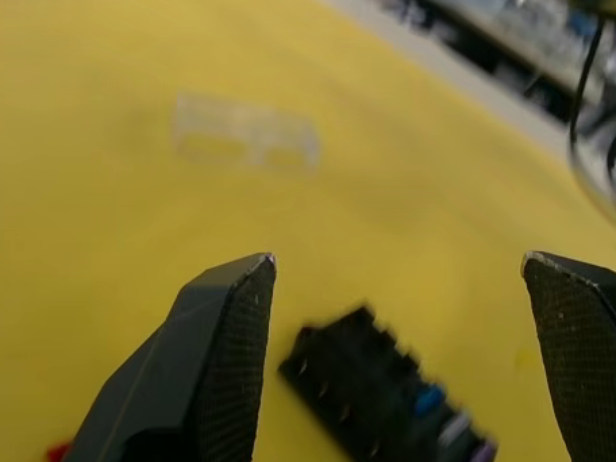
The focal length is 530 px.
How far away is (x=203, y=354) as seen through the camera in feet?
0.210

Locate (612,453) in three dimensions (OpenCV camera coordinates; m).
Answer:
(0.038, 0.028, 0.064)

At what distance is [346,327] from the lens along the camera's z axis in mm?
246

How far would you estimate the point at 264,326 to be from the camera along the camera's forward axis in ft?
0.301

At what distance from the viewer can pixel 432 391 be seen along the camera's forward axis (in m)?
0.229

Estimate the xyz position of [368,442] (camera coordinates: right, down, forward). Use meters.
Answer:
(0.025, 0.087, 0.218)

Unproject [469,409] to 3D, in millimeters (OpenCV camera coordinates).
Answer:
(85, 93, 272)

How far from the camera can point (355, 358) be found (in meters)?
0.232

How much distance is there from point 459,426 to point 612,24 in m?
0.175

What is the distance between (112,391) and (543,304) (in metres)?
0.069

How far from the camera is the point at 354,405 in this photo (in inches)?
8.75

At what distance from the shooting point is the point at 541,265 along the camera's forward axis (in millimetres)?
91

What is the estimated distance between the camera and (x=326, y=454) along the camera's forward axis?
0.227 meters

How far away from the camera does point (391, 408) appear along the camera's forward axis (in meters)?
0.218
